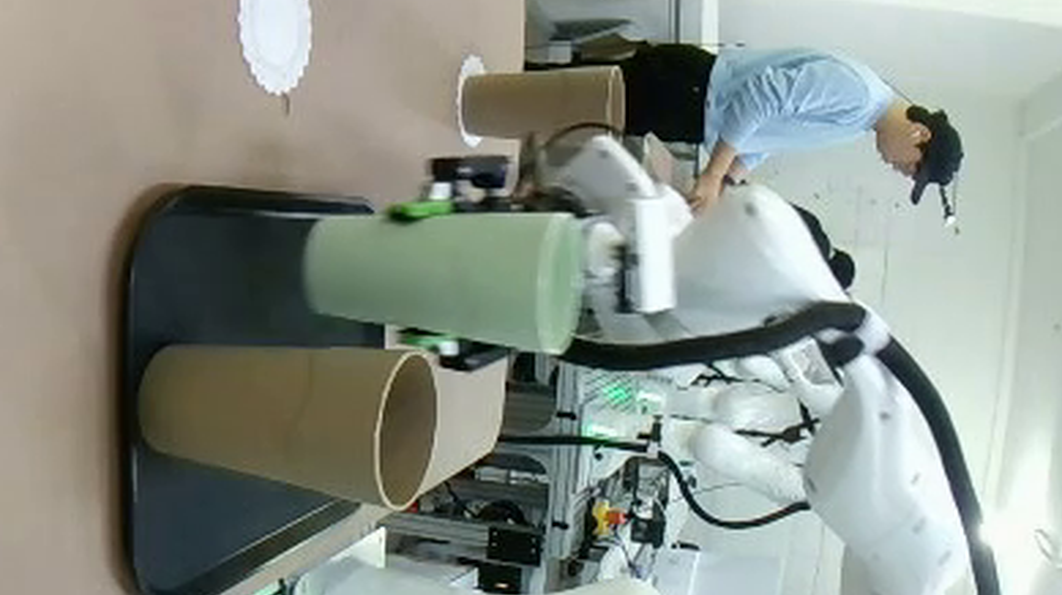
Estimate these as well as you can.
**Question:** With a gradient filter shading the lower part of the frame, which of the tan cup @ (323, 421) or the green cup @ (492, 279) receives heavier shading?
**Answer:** the tan cup

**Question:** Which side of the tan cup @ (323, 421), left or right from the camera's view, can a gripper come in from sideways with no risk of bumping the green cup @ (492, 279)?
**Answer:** left

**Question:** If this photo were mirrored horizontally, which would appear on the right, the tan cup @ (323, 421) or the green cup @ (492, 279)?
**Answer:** the tan cup

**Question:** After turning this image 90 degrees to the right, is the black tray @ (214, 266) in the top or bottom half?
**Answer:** top

